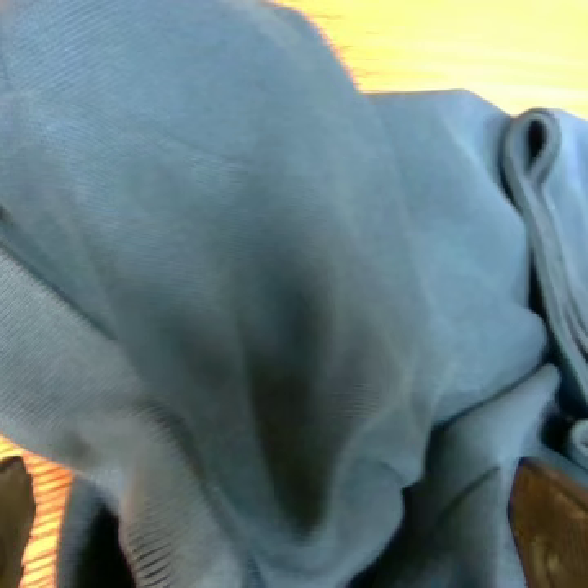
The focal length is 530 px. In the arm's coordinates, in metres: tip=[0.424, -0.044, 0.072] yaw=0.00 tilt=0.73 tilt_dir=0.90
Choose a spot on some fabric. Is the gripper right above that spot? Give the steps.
Fabric: pixel (294, 294)
Where the gripper would land: (196, 446)
Offset right in the picture ≈ 0.025 m
Offset up in the picture ≈ 0.038 m
Picture right, in the arm's axes = (cos(yaw), sin(yaw)) = (cos(0.00), sin(0.00)) = (1.000, 0.000)
Picture up, in the arm's axes = (-sin(yaw), cos(yaw)) = (0.000, 1.000)
Move = offset right × picture right + offset up × picture up = 0.025 × (1.000, 0.000) + 0.038 × (0.000, 1.000) = (0.025, 0.038) m
Target = tip + move = (0.424, -0.044) + (0.025, 0.038) = (0.449, -0.006) m
Length of the move = √(0.025² + 0.038²) = 0.045 m
Lined up (within 0.02 m)? 0.045 ≥ 0.02, so no
